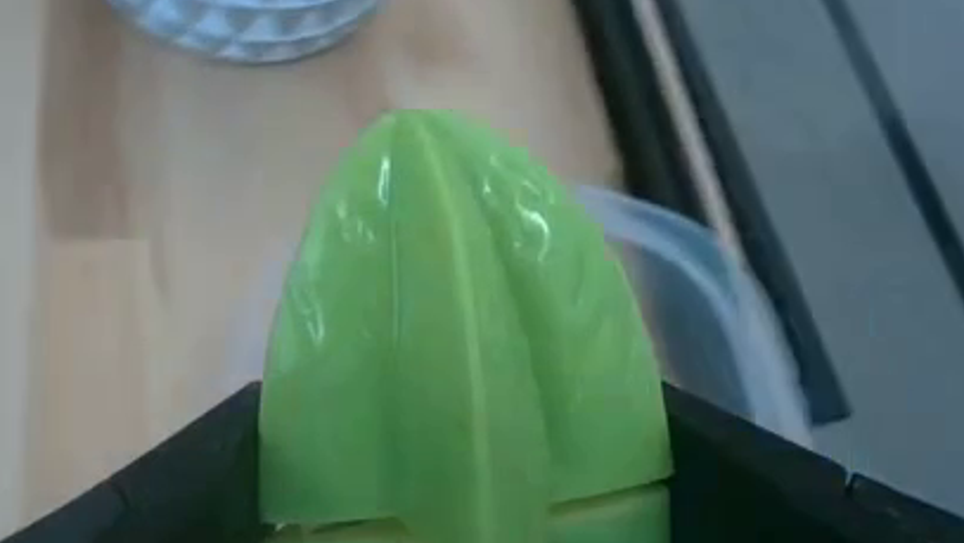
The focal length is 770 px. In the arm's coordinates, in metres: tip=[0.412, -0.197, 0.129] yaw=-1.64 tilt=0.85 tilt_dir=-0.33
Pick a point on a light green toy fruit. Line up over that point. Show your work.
Light green toy fruit: pixel (463, 401)
Going straight down, the gripper lands at: (454, 407)
Error right in the picture ≈ -0.009 m
Error up in the picture ≈ -0.007 m
Picture right, in the arm's axes = (cos(yaw), sin(yaw)) = (cos(-1.64), sin(-1.64)) = (-0.069, -0.998)
Picture up, in the arm's axes = (-sin(yaw), cos(yaw)) = (0.998, -0.069)
Move = error right × picture right + error up × picture up = -0.009 × (-0.069, -0.998) + (-0.007) × (0.998, -0.069) = (-0.006, 0.009) m
Goal = tip + move = (0.412, -0.197) + (-0.006, 0.009) = (0.406, -0.188) m
Distance to move = √((-0.006)² + 0.009²) = 0.011 m
Lined up before the move (within 0.02 m)? 0.011 < 0.02, so yes
